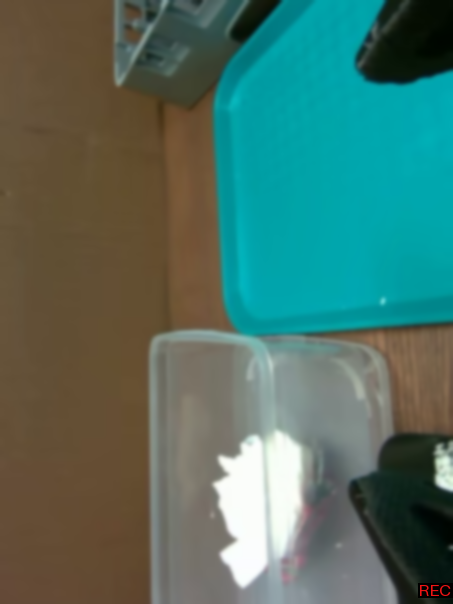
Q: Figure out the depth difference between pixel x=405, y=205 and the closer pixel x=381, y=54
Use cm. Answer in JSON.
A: {"estimate_cm": 18.9}
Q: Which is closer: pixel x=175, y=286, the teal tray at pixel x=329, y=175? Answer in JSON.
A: {"estimate": "teal tray at pixel x=329, y=175"}
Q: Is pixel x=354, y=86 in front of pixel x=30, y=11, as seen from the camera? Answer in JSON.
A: {"estimate": true}
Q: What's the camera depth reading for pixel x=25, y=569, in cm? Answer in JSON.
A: {"estimate_cm": 50.1}
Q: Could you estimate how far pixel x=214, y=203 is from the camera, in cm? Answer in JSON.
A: {"estimate_cm": 49.8}
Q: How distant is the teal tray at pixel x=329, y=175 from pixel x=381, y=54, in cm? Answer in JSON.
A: {"estimate_cm": 25.9}
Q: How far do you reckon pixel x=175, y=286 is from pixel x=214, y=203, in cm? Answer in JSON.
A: {"estimate_cm": 15.2}
